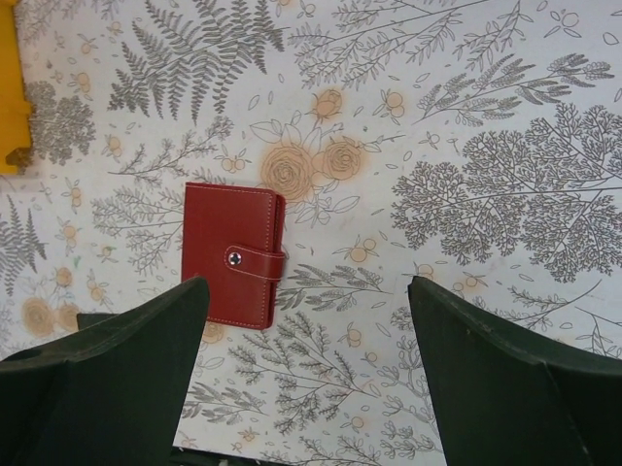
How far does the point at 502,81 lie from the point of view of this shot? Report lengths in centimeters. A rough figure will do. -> That's 23 cm.
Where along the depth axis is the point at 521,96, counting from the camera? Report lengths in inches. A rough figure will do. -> Depth: 9 in.
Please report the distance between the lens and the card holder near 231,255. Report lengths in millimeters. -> That's 278 mm.
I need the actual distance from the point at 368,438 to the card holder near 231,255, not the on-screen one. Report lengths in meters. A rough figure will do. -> Just about 0.17 m.
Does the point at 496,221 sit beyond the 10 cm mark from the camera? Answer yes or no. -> yes
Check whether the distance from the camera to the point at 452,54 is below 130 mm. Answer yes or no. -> no
